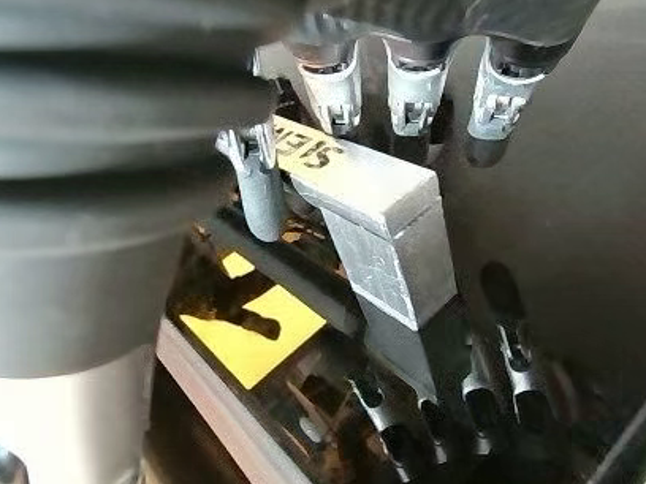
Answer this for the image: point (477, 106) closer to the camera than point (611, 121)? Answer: yes
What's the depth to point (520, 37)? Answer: 104 mm
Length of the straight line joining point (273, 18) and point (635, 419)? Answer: 119 mm
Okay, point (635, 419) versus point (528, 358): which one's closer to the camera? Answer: point (635, 419)
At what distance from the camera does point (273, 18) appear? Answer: 61 mm
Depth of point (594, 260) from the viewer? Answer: 160 mm
